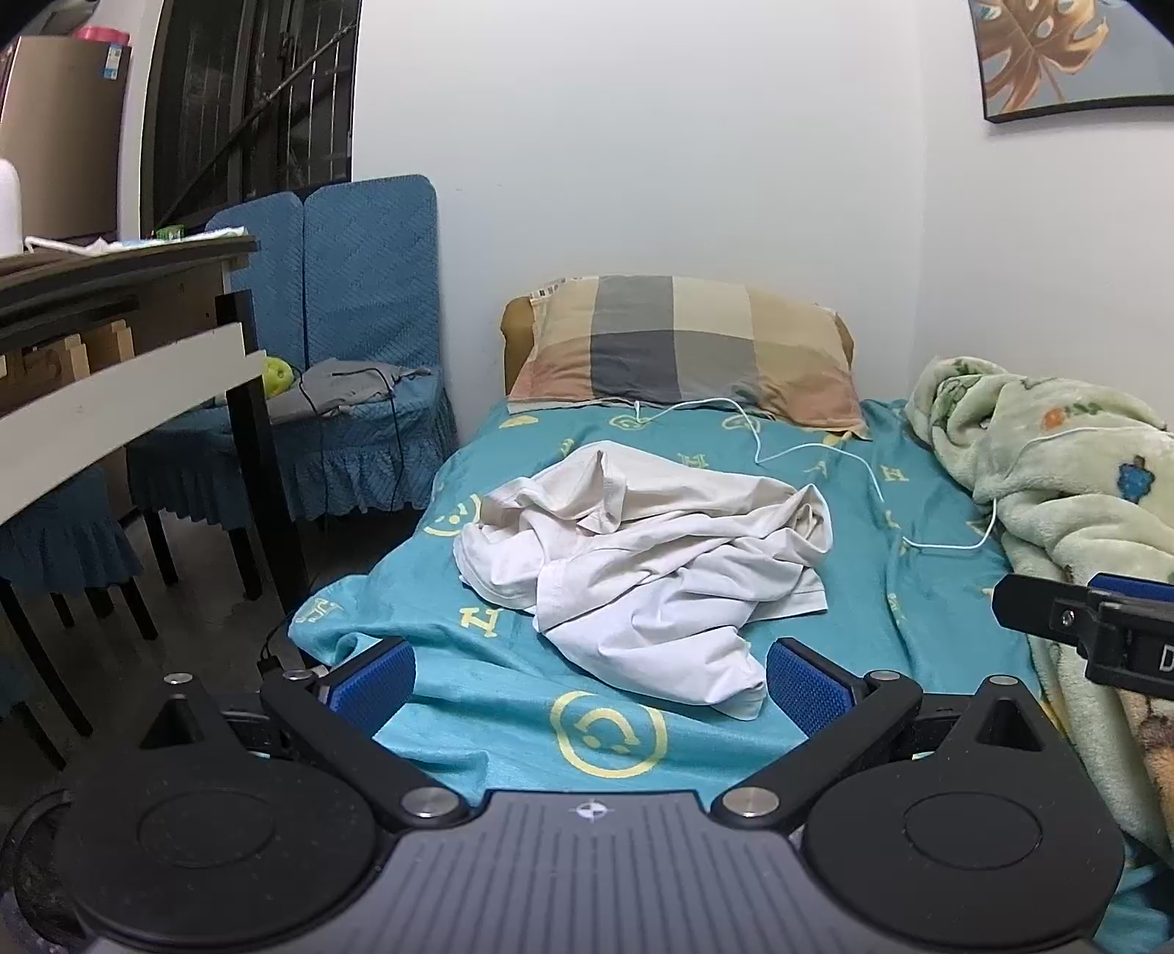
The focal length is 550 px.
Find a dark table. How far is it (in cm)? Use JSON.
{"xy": [183, 256], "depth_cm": 48.5}
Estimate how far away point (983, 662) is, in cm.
41.5
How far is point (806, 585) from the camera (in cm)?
46.8
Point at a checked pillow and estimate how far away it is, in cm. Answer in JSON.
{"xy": [681, 351], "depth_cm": 106.7}
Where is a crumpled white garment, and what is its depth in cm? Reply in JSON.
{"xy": [645, 565], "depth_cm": 44.2}
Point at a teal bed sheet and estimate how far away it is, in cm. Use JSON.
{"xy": [609, 734], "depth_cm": 32.4}
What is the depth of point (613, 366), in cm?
105.8
